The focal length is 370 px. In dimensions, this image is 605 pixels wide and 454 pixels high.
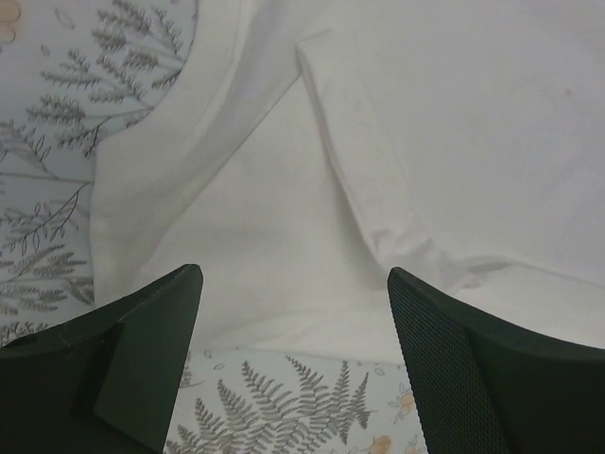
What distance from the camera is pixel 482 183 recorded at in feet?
0.904

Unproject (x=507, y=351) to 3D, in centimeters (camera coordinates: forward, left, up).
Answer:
(6.7, -3.9, -2.2)

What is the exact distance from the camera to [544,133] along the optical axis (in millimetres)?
286

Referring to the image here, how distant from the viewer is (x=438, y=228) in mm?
270

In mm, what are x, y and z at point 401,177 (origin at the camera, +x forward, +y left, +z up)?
(252, -72, 36)

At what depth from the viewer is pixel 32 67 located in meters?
0.175

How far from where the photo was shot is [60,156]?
186mm

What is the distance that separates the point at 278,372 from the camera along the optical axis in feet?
0.823

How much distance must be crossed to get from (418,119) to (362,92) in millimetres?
45

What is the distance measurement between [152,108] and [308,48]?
95mm

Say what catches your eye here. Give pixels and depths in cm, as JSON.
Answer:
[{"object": "white t-shirt", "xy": [312, 170], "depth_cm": 23.0}]

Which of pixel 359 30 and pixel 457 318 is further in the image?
pixel 359 30

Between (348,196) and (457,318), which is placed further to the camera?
(348,196)

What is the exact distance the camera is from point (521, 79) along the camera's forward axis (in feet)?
0.881

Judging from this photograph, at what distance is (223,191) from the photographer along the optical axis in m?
0.215

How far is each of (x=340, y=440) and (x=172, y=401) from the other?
0.677 feet

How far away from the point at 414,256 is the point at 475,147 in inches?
3.57

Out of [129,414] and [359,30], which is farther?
[359,30]
